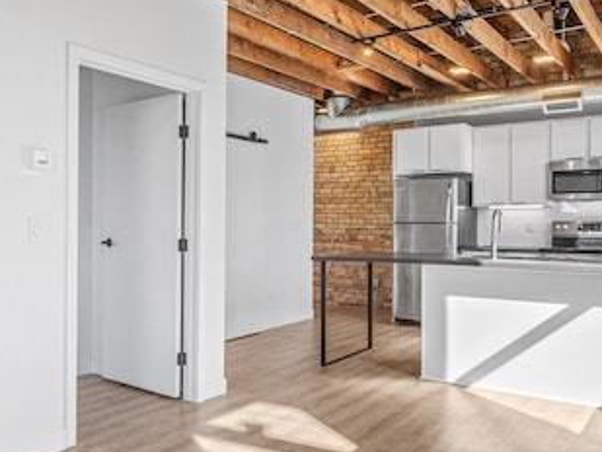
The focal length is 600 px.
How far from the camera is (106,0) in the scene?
348 centimetres

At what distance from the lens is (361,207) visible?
8473 mm

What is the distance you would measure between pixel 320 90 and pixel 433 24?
9.80 feet

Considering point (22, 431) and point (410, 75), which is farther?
point (410, 75)

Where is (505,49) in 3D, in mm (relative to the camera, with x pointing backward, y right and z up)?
(-5610, 1954, 1679)

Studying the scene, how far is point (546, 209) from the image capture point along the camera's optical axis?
6.75 m

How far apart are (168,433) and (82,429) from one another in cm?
52

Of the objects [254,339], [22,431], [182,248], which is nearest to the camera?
[22,431]

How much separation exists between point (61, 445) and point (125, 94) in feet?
8.52

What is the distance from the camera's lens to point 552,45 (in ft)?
17.5

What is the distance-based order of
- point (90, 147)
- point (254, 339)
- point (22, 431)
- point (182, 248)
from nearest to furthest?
point (22, 431), point (182, 248), point (90, 147), point (254, 339)

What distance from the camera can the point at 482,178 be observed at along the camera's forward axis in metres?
6.91

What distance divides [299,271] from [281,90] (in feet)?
7.04

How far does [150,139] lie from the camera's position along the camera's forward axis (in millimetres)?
4295

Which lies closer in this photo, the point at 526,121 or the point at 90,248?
the point at 90,248

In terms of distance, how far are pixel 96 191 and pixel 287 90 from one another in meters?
2.93

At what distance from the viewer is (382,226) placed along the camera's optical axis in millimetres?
8303

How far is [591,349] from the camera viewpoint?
152 inches

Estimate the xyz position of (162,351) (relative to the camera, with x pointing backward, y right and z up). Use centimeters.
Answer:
(-423, -95, -87)

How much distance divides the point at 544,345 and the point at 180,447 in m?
2.46

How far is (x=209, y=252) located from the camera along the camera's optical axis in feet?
13.7

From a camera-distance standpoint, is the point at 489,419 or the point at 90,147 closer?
the point at 489,419

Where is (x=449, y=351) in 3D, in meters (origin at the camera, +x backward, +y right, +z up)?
(-4.44, 1.11, -0.94)
